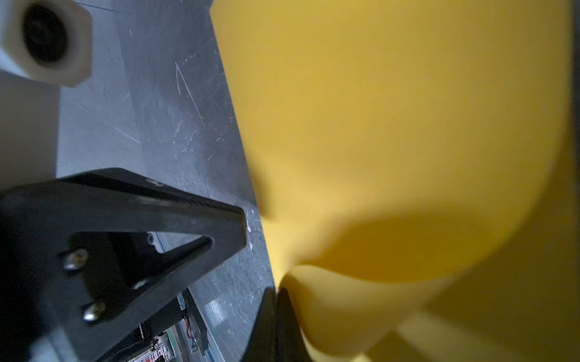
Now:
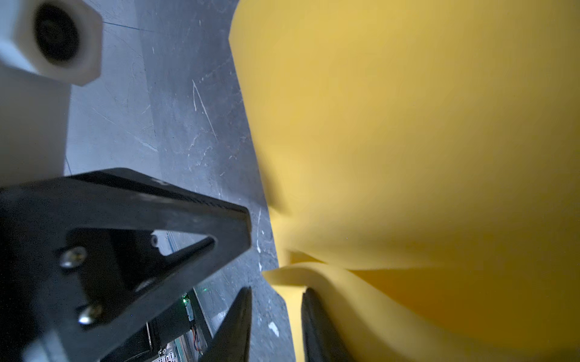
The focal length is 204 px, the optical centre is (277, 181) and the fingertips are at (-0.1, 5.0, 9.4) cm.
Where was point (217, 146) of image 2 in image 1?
[204, 130]
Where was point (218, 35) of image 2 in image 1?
[201, 12]
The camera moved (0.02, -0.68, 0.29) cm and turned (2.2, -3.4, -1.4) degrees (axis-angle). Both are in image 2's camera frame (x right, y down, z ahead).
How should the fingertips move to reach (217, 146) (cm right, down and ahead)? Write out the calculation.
Same point in image 1: (204, 130)
Lens distortion: small
With the camera's turn undone = (204, 130) rotated by (-2.2, 3.4, 1.4) degrees = (219, 138)
Shift in y = 138 − 146 = -8 px, too small to triangulate
Estimated depth ≈ 16.0 cm
Right of the camera = (x − centre x) × depth / focal length = (217 − 277) × 16.0 / 204 = -4.7 cm
Down from the camera = (y − centre y) × depth / focal length = (146 − 181) × 16.0 / 204 = -2.7 cm
From the fingertips = (right, down, depth) − fingertips = (-4.7, -2.7, 16.0) − (-0.1, 5.0, 9.4) = (-4.6, -7.7, 6.6) cm
Between the fingers? no
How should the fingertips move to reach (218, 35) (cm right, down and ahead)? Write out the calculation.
Same point in image 1: (201, 12)
Lens distortion: small
With the camera's turn undone = (201, 12) rotated by (-2.2, 3.4, 1.4) degrees = (220, 26)
Shift in y = 26 − 35 = -9 px, too small to triangulate
Estimated depth ≈ 12.6 cm
Right of the camera ≈ -3.7 cm
Down from the camera ≈ -8.5 cm
From the fingertips = (right, down, depth) − fingertips = (-3.7, -8.5, 12.6) − (-0.1, 5.0, 9.4) = (-3.6, -13.5, 3.2) cm
Between the fingers? no
